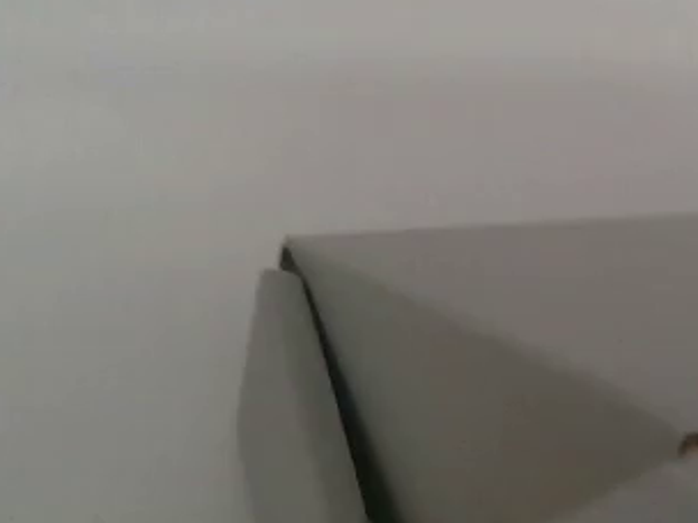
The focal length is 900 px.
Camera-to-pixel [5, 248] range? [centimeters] Approximately 16.7 cm
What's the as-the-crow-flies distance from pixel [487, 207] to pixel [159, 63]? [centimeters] Approximately 7.4 cm
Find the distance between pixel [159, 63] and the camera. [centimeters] Approximately 19.0 cm
